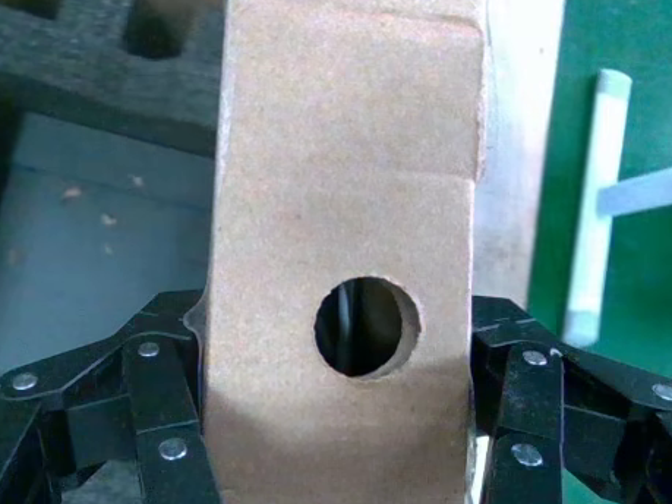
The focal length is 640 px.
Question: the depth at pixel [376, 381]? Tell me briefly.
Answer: Depth: 121 mm.

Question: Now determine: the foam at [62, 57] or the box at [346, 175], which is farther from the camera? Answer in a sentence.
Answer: The foam is the more distant one.

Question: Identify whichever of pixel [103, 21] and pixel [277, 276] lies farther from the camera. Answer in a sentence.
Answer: My answer is pixel [103, 21].

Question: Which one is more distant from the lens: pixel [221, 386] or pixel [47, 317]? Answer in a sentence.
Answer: It would be pixel [47, 317].

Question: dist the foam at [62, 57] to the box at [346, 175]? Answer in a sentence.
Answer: I get 340 mm.

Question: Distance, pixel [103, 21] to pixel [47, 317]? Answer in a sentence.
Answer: I'd say 217 mm.

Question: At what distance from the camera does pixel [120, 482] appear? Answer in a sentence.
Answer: The camera is 348 mm from pixel [120, 482].

